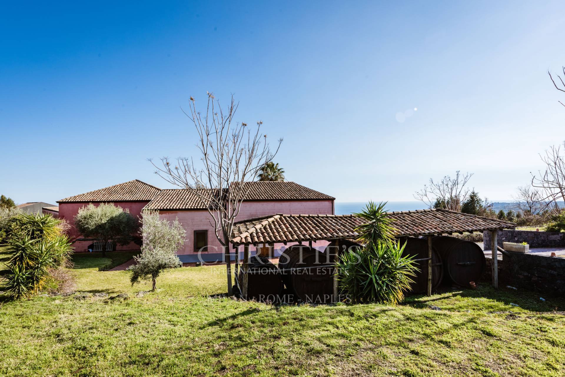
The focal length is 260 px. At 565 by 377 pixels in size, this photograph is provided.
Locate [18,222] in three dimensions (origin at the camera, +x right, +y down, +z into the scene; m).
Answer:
(-9.91, 1.28, 9.66)

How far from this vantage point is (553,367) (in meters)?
4.45

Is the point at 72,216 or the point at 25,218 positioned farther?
the point at 72,216

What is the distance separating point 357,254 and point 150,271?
27.8ft

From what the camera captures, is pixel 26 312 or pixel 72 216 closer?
pixel 26 312

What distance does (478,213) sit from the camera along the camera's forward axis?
25.3m

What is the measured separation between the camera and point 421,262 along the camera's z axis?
10.5 metres

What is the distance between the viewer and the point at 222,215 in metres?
10.8

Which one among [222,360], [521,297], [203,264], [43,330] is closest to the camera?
[222,360]

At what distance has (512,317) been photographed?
6.83 m

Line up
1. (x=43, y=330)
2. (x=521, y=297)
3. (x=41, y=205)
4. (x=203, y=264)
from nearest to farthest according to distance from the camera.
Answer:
1. (x=43, y=330)
2. (x=521, y=297)
3. (x=203, y=264)
4. (x=41, y=205)

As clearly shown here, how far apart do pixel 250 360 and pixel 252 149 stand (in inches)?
328

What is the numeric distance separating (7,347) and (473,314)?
1111cm

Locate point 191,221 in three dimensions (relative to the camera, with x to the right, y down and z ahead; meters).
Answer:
(-6.87, 2.47, 19.33)

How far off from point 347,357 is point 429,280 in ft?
23.4

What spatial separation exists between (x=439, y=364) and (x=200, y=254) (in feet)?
56.4

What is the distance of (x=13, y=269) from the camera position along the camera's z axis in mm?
8586

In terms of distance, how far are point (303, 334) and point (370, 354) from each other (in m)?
1.46

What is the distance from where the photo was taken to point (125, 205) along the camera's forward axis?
2208 cm

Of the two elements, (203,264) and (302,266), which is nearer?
(302,266)

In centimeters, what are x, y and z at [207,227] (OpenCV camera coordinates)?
(-571, 294, 1953)

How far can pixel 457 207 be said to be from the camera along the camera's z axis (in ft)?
94.9

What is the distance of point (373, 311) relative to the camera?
22.7 ft
